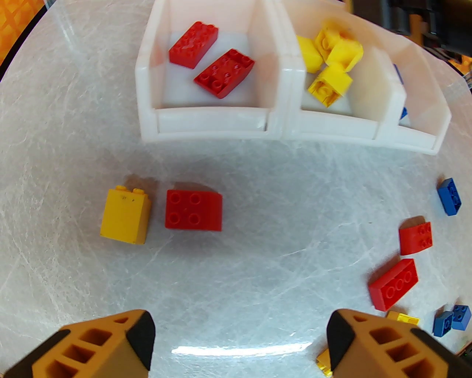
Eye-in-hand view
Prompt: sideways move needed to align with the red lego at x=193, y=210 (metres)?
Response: left: 0.024 metres

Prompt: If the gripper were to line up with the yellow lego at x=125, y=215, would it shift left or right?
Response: left

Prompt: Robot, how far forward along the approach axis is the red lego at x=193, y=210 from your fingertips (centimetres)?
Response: 11.2 centimetres

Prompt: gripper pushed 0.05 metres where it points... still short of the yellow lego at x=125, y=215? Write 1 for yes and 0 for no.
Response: 1

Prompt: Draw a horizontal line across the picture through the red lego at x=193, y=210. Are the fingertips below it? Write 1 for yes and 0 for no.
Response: 1

